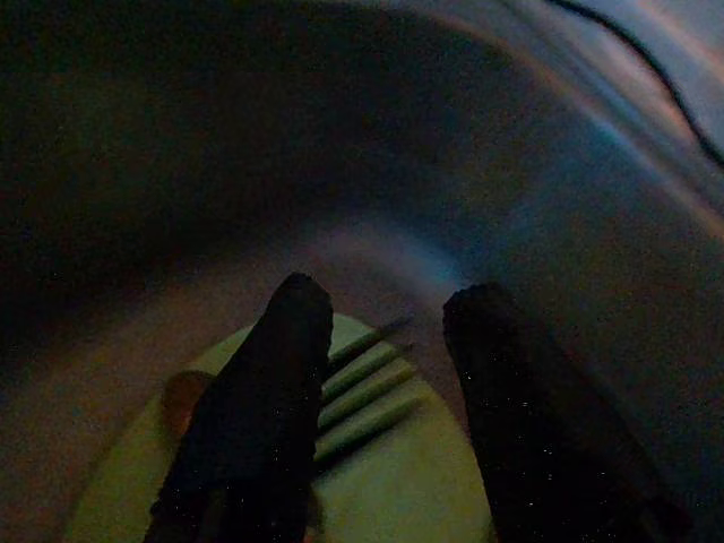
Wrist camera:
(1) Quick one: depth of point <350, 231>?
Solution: That's 11.8 in.
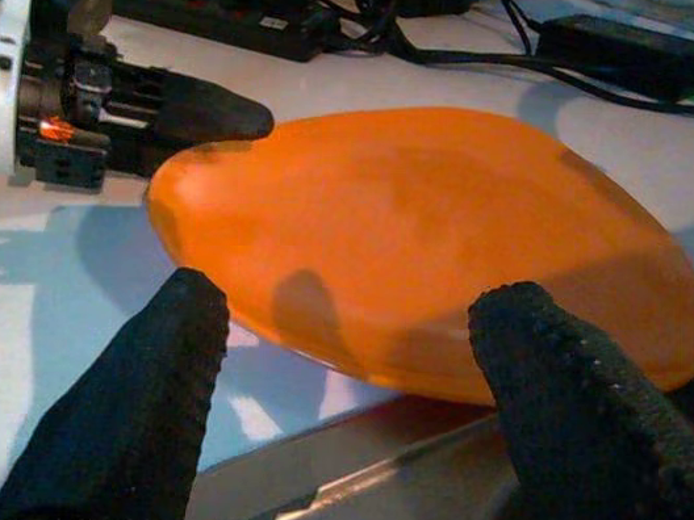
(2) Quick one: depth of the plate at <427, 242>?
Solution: That's 8.7 in.
